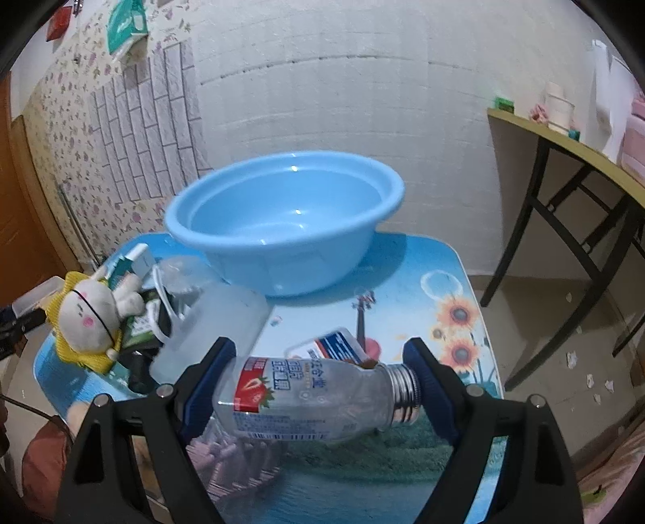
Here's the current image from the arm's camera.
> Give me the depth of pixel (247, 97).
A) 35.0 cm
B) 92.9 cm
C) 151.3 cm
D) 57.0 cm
D
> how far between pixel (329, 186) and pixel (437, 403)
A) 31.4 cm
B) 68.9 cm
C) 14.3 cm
A
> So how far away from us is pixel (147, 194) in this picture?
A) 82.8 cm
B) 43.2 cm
A
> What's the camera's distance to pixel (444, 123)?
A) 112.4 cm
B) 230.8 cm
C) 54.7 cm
C
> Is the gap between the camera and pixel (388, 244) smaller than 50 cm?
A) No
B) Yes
B
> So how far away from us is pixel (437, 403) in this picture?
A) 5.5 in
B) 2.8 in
B
